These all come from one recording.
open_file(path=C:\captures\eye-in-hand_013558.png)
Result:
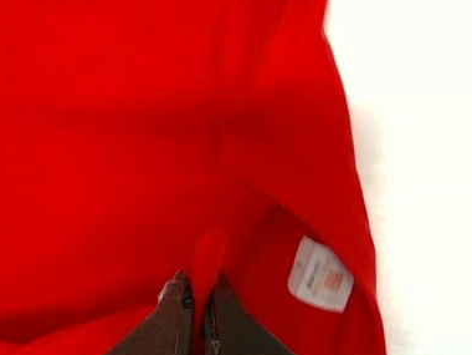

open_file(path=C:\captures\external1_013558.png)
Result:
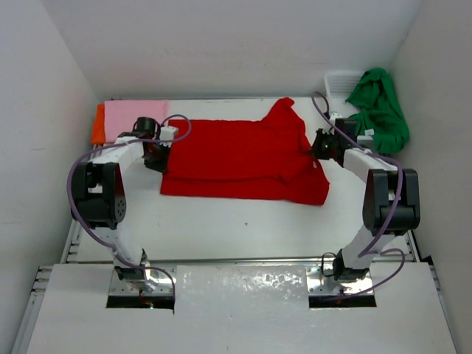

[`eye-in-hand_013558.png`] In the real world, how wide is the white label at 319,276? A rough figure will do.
26 mm
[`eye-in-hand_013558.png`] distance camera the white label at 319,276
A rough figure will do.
203 mm
